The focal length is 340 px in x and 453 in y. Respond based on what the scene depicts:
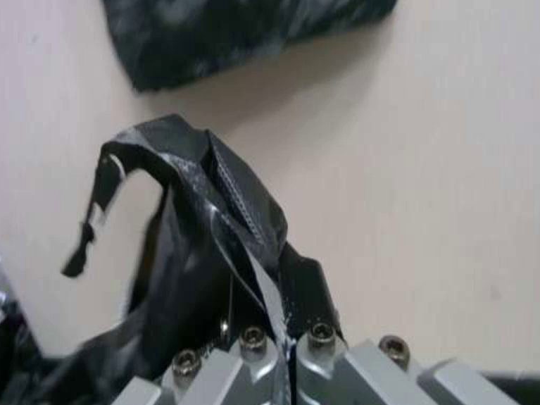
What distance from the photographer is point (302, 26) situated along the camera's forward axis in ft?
1.129

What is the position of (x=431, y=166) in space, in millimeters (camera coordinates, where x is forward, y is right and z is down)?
(416, 187, -31)

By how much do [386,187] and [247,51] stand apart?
211 mm

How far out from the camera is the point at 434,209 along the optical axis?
43.4 centimetres

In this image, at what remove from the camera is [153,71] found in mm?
375

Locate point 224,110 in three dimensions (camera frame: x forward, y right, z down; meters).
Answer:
(0.439, -0.058, -0.087)

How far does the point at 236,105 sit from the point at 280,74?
63 millimetres

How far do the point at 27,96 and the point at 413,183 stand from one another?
21.52 inches

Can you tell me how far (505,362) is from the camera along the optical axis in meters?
0.493

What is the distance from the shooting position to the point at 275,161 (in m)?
0.452

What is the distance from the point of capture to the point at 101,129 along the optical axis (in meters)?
0.484

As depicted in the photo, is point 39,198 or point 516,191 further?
point 39,198

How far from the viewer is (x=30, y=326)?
71.1 centimetres

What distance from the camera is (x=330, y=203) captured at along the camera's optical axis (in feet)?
1.506

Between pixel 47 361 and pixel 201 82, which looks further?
pixel 47 361

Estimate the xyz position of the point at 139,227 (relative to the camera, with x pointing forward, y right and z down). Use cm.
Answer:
(53.7, -21.1, 2.9)

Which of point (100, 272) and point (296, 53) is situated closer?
point (296, 53)

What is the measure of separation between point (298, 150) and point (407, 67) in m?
0.138

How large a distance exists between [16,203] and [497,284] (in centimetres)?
75.7

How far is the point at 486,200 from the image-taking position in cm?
41.7
